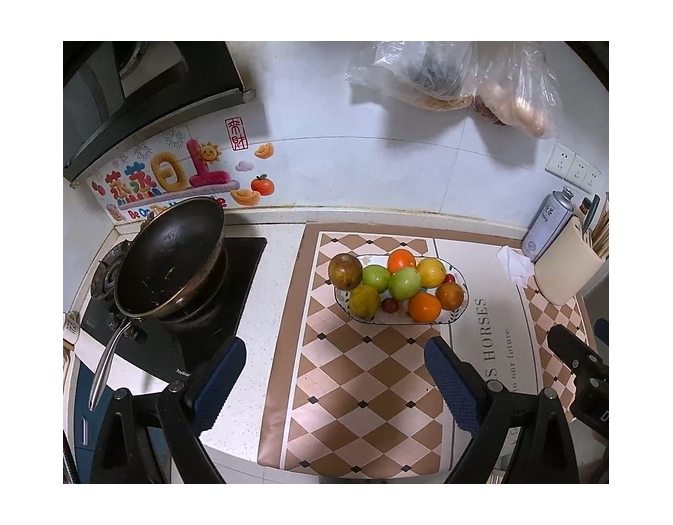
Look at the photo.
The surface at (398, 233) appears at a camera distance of 0.552 m.
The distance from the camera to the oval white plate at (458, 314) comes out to 0.383 m.
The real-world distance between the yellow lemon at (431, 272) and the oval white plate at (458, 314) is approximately 0.099 m.
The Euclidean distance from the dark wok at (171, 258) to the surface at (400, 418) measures 0.595 m.
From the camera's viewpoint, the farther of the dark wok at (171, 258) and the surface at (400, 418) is the dark wok at (171, 258).
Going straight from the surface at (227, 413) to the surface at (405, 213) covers 0.583 m.
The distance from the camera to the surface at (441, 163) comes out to 0.421 m.
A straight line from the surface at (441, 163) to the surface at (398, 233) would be 0.206 m long.
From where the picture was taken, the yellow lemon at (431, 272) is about 0.404 m away.
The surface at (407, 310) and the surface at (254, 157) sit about 0.461 m from each other.
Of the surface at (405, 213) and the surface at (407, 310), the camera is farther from the surface at (405, 213).
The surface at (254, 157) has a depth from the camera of 0.451 m.
